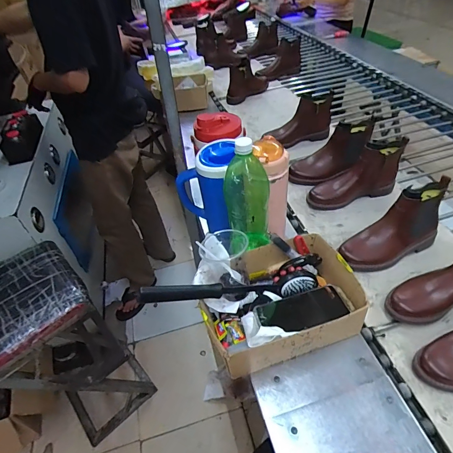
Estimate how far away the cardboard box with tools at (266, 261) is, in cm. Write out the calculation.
Edge pixels: (206, 328), (353, 273)
Physical size ≈ 31.2 cm
Size in the image = √((353 − 206)² + (328 − 273)²) = 157 px
Focal length ≈ 320 px
Distance = focal length × physical size ÷ size in the image = 320 × 31.2 ÷ 157 = 63.6 cm
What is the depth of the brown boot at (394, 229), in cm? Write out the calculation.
Edge pixels: (349, 266), (450, 178)
Physical size ≈ 30.9 cm
Size in the image = √((450 − 349)² + (266 − 178)²) = 134 px
Distance = focal length × physical size ÷ size in the image = 320 × 30.9 ÷ 134 = 73.8 cm
